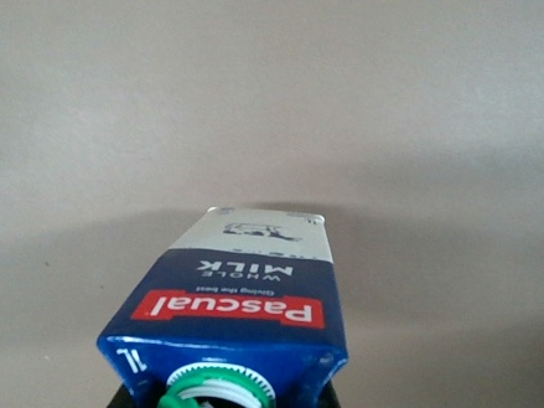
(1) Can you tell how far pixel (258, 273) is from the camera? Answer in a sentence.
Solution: It's about 0.176 m away.
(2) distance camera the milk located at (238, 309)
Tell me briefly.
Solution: Close to 0.142 m.
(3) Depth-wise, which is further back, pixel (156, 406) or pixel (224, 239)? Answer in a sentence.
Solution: Pixel (224, 239), it's more distant.
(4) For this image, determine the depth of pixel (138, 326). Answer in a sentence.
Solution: It's about 0.127 m away.
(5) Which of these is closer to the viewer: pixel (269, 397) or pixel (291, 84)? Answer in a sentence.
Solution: Pixel (269, 397) is the nearer one.
